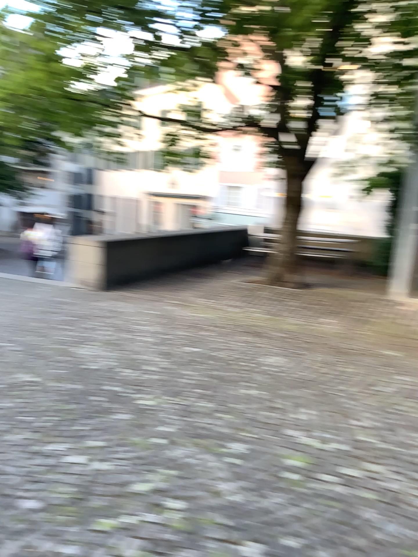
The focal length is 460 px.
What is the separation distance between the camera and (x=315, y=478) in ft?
7.37

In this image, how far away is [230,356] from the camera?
4.26m

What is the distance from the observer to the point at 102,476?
2.23m

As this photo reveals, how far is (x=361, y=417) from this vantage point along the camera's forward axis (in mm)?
2965

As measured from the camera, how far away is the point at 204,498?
2.07 m

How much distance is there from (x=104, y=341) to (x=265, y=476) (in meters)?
2.80

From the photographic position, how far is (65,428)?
274 cm

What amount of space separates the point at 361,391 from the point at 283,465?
1.32 m

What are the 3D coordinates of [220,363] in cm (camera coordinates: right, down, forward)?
(10, 80, 407)

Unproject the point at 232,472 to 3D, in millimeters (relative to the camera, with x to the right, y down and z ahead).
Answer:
(123, 992, 2289)

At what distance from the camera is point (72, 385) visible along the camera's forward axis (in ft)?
11.4

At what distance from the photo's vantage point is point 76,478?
7.25 ft

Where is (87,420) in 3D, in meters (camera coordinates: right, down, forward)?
(-0.75, 0.92, 2.87)

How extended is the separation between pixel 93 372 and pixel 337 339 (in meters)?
2.59

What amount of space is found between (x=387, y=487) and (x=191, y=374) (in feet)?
6.18

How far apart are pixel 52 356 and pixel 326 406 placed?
243 centimetres

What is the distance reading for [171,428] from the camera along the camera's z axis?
9.09ft
